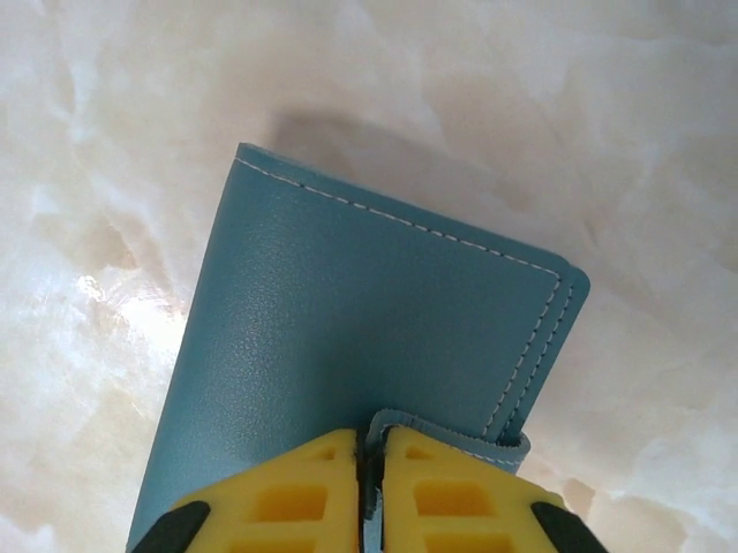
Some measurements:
the camera and the spot at (458, 264) less than 21 cm apart?
yes
Which sits closer to the camera, the spot at (43, 105) or the spot at (135, 477), in this frame?
the spot at (43, 105)
Find out if the spot at (496, 502) is farther than 3 cm from the camera
yes
The spot at (177, 40) — depth in cm?
9.4 cm
Work out how far the spot at (296, 331) is from the camera's viewpoint. (in cm)
8.9 cm
The spot at (177, 40) from the spot at (496, 502), distance in cm?
10.4 cm
What distance separates the spot at (270, 88) from the camera in cm?
9.6 cm
